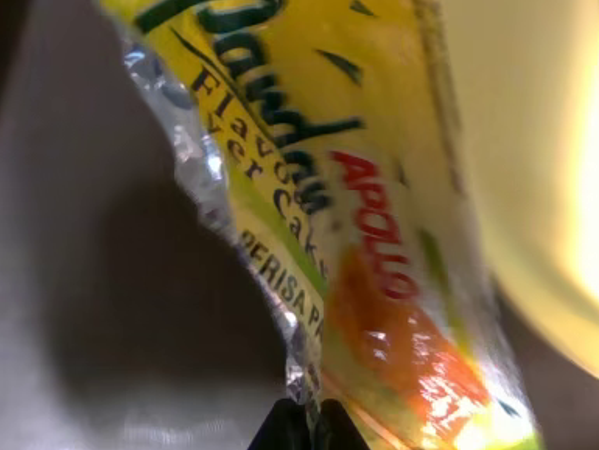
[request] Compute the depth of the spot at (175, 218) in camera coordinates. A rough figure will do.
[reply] about 9 centimeters
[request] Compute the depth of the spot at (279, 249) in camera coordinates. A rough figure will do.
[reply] about 9 centimeters
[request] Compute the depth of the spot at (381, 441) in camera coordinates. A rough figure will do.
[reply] about 9 centimeters
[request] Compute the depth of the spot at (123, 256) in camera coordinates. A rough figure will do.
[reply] about 9 centimeters
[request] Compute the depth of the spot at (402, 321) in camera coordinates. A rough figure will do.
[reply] about 9 centimeters
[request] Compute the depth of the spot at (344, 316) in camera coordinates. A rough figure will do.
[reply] about 9 centimeters
